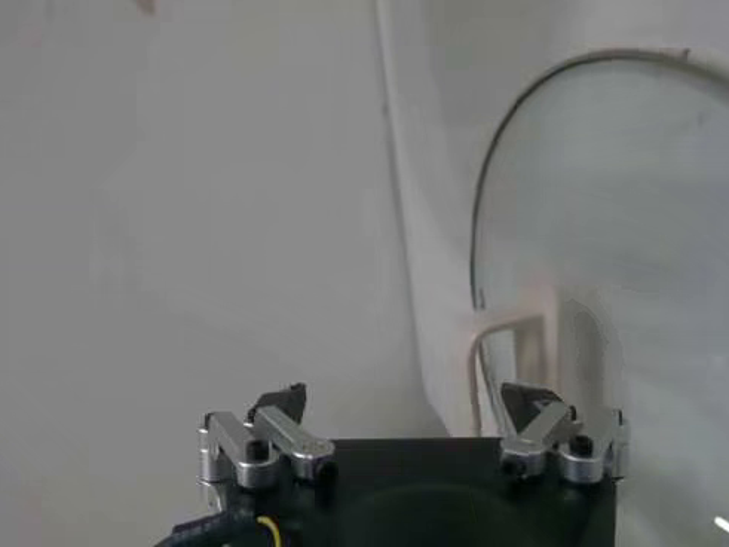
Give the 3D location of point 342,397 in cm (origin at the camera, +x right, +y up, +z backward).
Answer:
(-2.8, -15.8, -62.1)

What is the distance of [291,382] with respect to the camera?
0.604 m

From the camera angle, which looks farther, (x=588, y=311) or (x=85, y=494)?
(x=85, y=494)

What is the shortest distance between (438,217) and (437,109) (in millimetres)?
95

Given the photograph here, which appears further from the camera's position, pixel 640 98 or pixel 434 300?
pixel 434 300

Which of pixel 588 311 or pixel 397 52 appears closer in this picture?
pixel 588 311

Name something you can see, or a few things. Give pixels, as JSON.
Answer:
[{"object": "handle", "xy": [520, 333]}]

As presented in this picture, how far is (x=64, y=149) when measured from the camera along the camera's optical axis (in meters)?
0.506

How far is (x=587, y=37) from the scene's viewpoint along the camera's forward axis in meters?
0.202

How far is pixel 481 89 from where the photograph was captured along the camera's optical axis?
30.9cm

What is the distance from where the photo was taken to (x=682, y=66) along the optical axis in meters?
0.158

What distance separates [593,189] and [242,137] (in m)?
0.410

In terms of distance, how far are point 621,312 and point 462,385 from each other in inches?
10.41

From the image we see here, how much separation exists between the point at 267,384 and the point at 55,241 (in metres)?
0.280

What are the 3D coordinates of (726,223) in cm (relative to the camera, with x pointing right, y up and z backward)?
(11.6, 1.6, -15.2)

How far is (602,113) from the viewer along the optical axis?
0.199 meters

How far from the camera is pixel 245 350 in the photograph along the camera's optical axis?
0.586 metres

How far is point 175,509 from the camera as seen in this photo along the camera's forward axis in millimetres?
616
